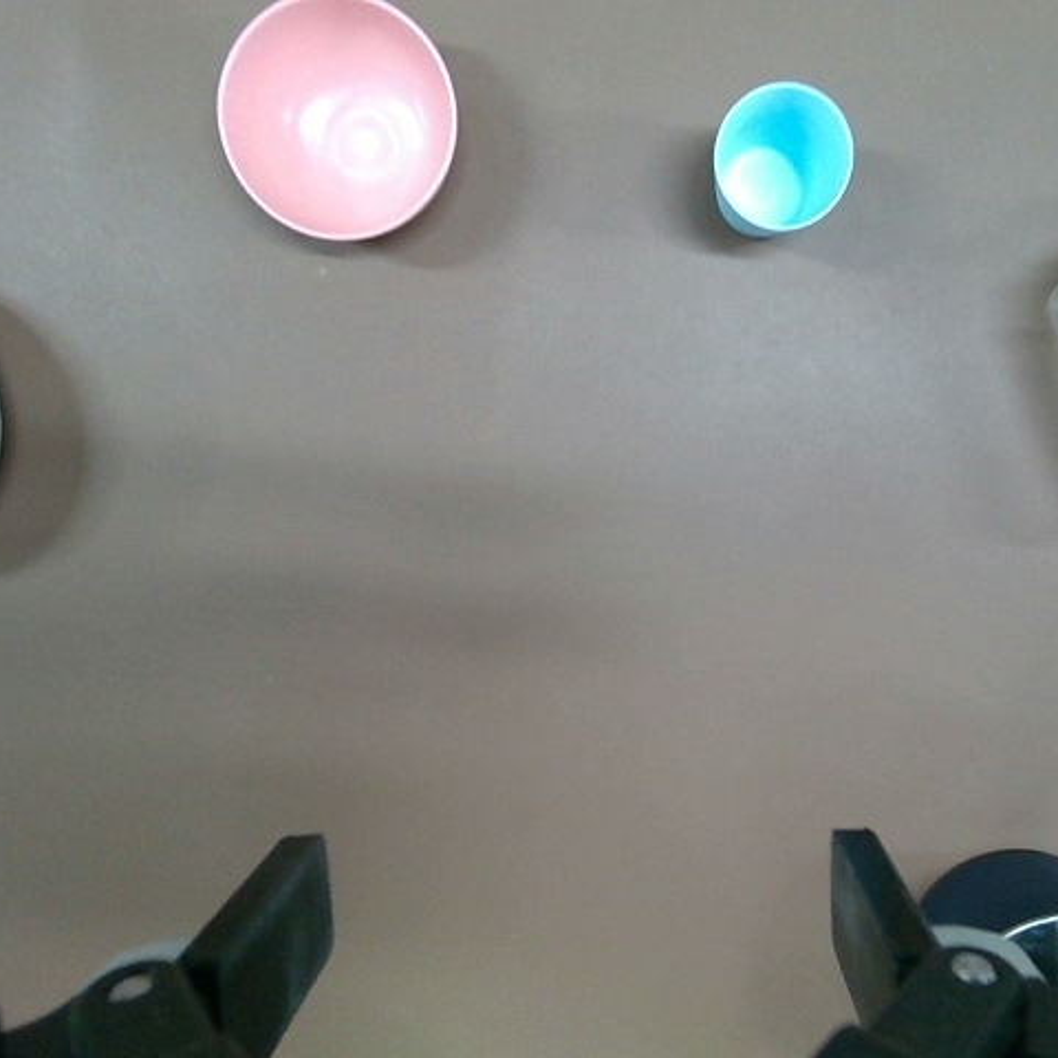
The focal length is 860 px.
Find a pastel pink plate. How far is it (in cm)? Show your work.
Pixel: (338, 109)
Endpoints: (219, 120), (455, 120)
Apparent span = 455 − 219 = 236 px
True span ≈ 13.5 cm
Depth = focal length × true span ÷ apparent span = 860 × 13.5 ÷ 236 = 49.2 cm
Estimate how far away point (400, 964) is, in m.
0.620
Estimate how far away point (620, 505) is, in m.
0.569
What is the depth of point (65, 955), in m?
0.617
